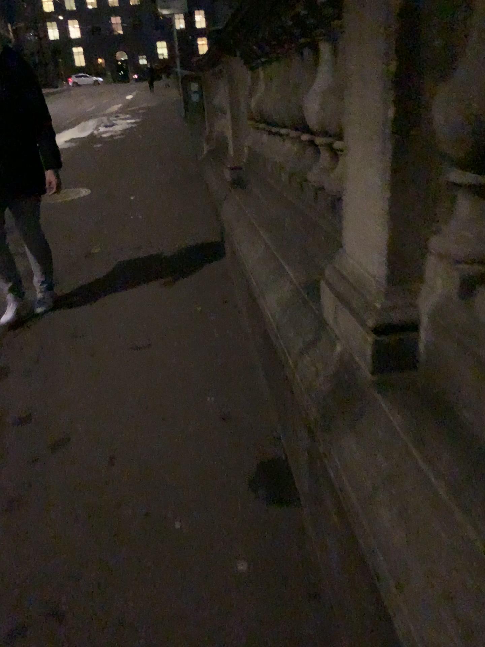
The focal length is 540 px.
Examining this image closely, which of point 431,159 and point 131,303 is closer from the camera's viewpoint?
point 431,159

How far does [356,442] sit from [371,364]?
183 mm

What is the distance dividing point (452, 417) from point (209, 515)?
98 centimetres

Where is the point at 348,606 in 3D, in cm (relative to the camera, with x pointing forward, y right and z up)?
(117, 23, -63)

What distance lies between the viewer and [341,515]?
1.16 metres

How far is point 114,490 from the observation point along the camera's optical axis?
1.90m

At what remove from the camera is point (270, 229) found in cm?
267

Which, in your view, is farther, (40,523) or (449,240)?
(40,523)

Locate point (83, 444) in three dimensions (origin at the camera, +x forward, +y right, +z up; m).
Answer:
(2.15, -0.63, -0.52)

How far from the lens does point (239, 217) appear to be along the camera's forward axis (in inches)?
130

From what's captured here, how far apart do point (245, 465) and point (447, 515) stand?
1.16 m

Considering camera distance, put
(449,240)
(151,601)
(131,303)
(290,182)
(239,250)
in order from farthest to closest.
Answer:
(131,303)
(239,250)
(290,182)
(151,601)
(449,240)

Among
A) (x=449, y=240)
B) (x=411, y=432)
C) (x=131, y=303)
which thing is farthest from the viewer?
(x=131, y=303)

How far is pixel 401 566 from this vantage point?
0.87 metres

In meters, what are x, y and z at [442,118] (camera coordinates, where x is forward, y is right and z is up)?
(1.00, 0.38, 0.37)

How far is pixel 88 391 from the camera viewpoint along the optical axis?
2514mm

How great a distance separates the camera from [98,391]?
2.50 metres

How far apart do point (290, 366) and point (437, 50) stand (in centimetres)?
95

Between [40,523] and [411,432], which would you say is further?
[40,523]

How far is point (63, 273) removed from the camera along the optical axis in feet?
13.4

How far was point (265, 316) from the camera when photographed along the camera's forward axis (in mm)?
2023

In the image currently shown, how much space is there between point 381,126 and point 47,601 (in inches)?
59.6

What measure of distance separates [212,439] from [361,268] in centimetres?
108
